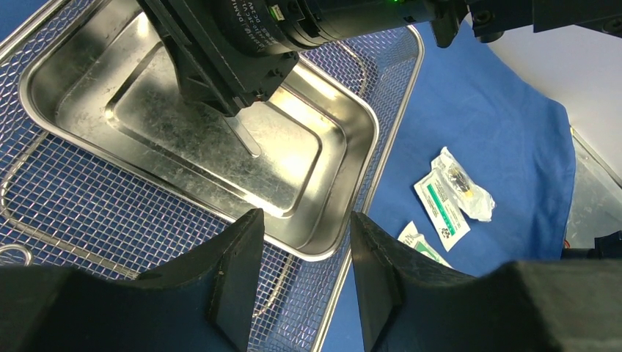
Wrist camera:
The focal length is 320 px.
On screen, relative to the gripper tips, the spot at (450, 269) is lower.
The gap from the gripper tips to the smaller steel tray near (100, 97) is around 19.6 cm.
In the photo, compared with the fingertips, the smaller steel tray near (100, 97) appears higher.
